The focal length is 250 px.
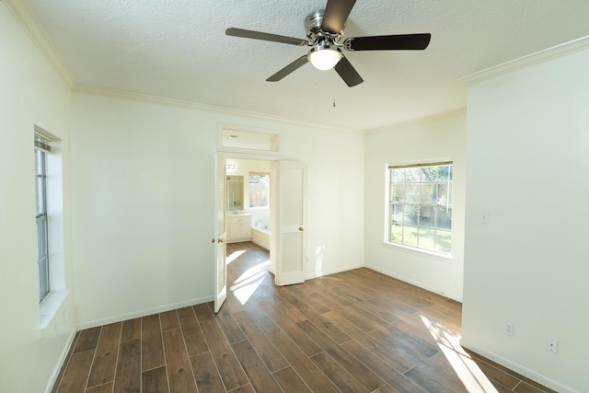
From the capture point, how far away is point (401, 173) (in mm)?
4418

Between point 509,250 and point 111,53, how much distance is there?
385 cm

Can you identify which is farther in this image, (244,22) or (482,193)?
(482,193)

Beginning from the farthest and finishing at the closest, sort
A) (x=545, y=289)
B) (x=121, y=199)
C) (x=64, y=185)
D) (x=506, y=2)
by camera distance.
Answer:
1. (x=121, y=199)
2. (x=64, y=185)
3. (x=545, y=289)
4. (x=506, y=2)

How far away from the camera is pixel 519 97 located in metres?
2.15

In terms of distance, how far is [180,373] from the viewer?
84.6 inches

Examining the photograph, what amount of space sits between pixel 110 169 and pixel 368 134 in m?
4.18

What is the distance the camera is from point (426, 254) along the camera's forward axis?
391 cm

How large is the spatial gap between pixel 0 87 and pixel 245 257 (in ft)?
15.8

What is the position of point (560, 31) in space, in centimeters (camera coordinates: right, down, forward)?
(183, -113, 171)

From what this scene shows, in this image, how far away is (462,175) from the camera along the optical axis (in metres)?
3.45

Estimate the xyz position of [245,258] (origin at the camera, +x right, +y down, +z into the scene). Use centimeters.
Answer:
(-112, 140, 561)

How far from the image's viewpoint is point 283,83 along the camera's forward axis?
259 cm

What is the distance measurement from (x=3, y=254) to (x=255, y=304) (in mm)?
2594

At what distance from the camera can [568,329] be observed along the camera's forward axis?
6.33ft

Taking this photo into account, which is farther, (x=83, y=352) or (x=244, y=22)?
(x=83, y=352)

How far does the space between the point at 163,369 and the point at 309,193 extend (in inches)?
120

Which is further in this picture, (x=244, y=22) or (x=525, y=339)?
(x=525, y=339)

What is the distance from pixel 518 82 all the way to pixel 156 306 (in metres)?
4.52

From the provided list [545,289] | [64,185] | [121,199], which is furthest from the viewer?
[121,199]

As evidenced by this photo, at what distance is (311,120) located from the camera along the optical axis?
405cm

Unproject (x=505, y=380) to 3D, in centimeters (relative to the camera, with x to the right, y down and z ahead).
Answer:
(178, 155, 208)

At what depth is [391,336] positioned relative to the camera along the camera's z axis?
2686mm
